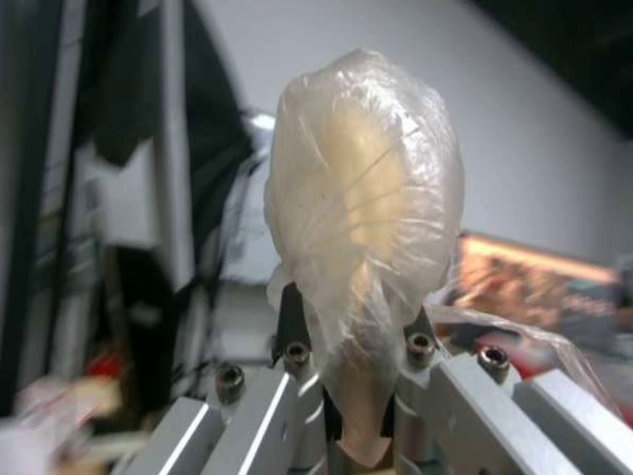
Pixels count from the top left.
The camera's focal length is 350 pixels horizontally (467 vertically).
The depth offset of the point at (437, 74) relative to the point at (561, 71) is -76 cm.
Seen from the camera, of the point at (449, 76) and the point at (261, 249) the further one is the point at (449, 76).
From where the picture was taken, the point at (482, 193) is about 355 cm away.
